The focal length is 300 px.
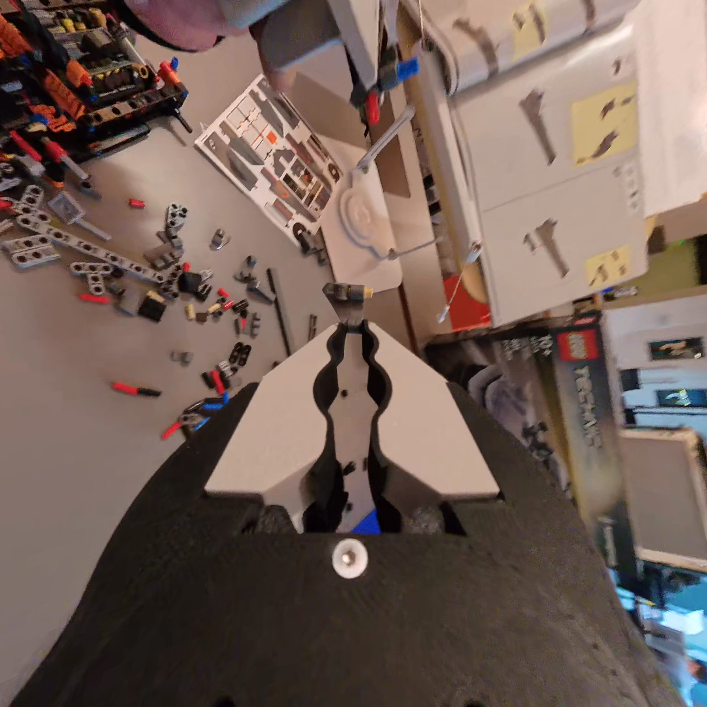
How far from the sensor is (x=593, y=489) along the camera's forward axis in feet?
1.427

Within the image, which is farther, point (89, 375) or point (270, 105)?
point (270, 105)

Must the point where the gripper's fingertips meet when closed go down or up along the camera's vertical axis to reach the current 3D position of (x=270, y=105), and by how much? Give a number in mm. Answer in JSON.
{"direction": "up", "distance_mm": 283}

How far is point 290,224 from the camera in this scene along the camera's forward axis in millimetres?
364

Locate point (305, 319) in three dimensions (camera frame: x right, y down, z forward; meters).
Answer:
(-0.060, -0.042, 0.367)

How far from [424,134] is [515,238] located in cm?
15.0

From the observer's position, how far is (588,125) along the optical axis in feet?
1.006

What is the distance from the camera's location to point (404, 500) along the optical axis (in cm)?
7.1

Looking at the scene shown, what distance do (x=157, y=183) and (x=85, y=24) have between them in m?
0.102

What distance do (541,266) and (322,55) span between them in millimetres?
441

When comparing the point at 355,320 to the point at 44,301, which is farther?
the point at 44,301

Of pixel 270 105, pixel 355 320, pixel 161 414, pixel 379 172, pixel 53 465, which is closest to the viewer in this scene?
pixel 355 320

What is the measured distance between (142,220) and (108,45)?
0.117 m

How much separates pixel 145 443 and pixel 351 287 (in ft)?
0.712

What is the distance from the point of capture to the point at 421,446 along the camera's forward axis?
0.074 metres

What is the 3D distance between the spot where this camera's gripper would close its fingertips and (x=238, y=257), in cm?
21.9

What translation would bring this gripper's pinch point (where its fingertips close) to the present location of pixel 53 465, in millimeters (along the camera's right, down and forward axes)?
(-203, 91, 48)

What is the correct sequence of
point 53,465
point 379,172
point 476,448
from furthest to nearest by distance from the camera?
point 379,172, point 53,465, point 476,448

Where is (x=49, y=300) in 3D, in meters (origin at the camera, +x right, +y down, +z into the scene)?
(-0.213, -0.037, 0.207)

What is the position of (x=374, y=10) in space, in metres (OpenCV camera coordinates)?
(0.008, -0.124, 0.108)

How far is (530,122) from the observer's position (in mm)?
300

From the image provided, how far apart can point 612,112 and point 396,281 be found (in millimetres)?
308

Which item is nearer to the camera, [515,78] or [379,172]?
[515,78]

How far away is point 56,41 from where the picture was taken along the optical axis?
0.181m

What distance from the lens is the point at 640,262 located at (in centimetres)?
35.2

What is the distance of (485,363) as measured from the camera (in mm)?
491

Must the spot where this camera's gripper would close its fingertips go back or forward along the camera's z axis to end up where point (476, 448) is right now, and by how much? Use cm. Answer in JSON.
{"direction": "back", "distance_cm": 7.9}
